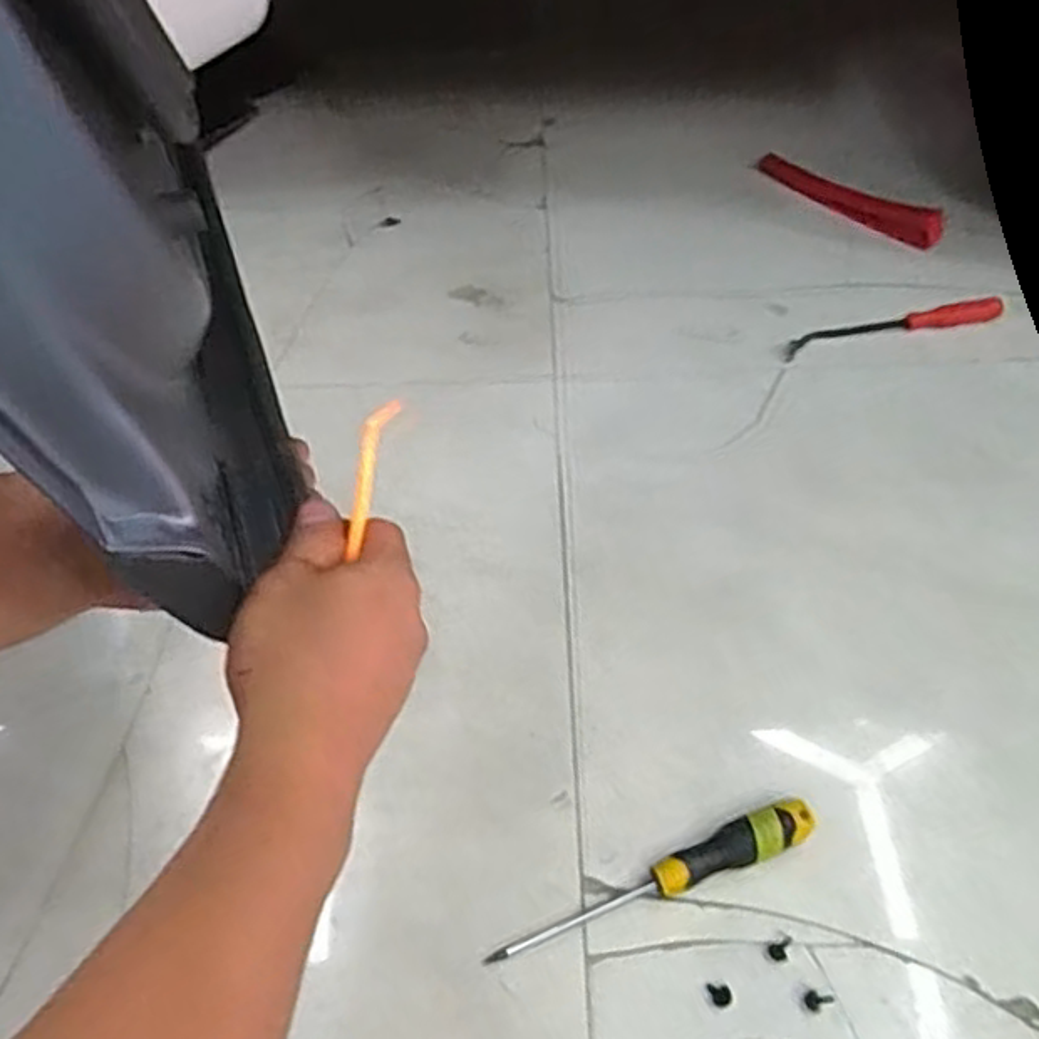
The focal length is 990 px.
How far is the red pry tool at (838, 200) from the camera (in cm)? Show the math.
Edges: (757, 170), (943, 232)
Real size parallel to the image plane ≈ 21.3 cm
Apparent size = √((943 − 757)² + (232 − 170)²) = 196 px
Depth = focal length × real size ÷ apparent size = 990 × 21.3 ÷ 196 = 107.6 cm
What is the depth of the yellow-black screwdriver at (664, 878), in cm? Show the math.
Edges: (486, 965), (808, 804)
Real size parallel to the image plane ≈ 23.4 cm
Apparent size = √((808 − 486)² + (965 − 804)²) = 360 px
Depth = focal length × real size ÷ apparent size = 990 × 23.4 ÷ 360 = 64.3 cm
